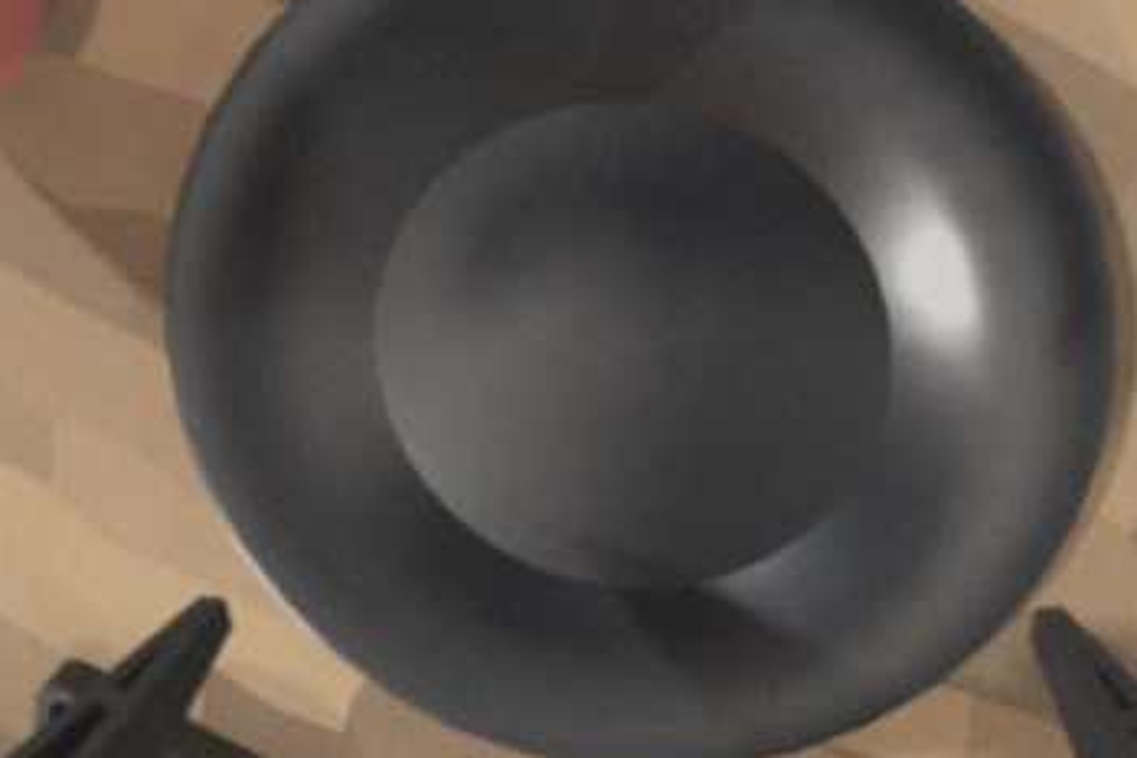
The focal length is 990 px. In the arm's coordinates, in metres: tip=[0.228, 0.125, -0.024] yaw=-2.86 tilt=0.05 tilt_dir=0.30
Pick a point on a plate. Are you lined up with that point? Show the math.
Plate: pixel (642, 321)
Spot straight below the gripper: (659, 423)
Error right in the image: about -0.003 m
Error up in the image: about 0.019 m
Image right, in the arm's axes = (cos(yaw), sin(yaw)) = (cos(-2.86), sin(-2.86)) = (-0.961, -0.278)
Image up, in the arm's axes = (-sin(yaw), cos(yaw)) = (0.278, -0.961)
Move = error right * image right + error up * image up = -0.003 * (-0.961, -0.278) + 0.019 * (0.278, -0.961) = (0.008, -0.017) m
Goal = tip + move = (0.228, 0.125) + (0.008, -0.017) = (0.236, 0.108) m
Length of the move = sqrt(0.008^2 + (-0.017)^2) = 0.019 m
Lined up (within 0.02 m)? 0.019 < 0.02, so yes
